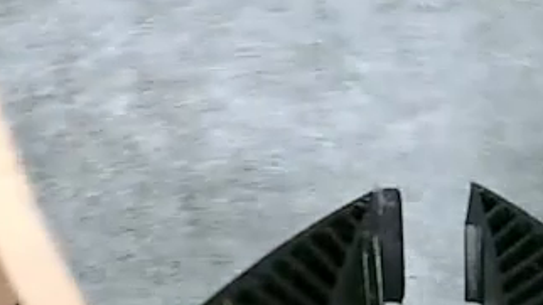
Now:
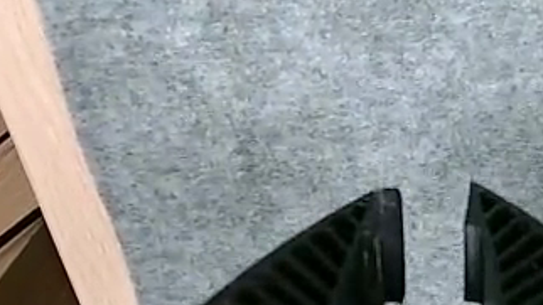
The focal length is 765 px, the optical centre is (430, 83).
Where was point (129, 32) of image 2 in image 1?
[72, 105]
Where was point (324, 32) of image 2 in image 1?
[248, 88]
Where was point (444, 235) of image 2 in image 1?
hidden
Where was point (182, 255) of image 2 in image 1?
out of view
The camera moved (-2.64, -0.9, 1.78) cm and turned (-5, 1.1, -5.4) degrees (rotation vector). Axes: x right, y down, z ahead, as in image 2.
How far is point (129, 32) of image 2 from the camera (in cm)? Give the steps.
In image 1: (72, 105)
Lens distortion: small
With the camera's turn undone = (72, 105) rotated by (5, -1.1, 5.4) degrees = (55, 3)
Shift in x = 55 - 129 = -74 px
Pixels from centre = 55 - 430 = -375 px
Depth = (focal length * move right - pixels from centre * move ahead) / shift = (765 * (-2.64) - (-375) * 1.78) / (-74) = (-2019.6 - (-667.5)) / (-74) = -1352.1 / (-74) = 18.3 cm
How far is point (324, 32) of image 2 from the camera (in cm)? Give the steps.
In image 1: (248, 88)
Lens distortion: small
With the camera's turn undone = (248, 88) rotated by (5, -1.1, 5.4) degrees = (235, 3)
Shift in x = 235 - 324 = -89 px
Pixels from centre = 235 - 430 = -195 px
Depth = (focal length * move right - pixels from centre * move ahead) / shift = (765 * (-2.64) - (-195) * 1.78) / (-89) = (-2019.6 - (-347.1)) / (-89) = -1672.5 / (-89) = 18.8 cm
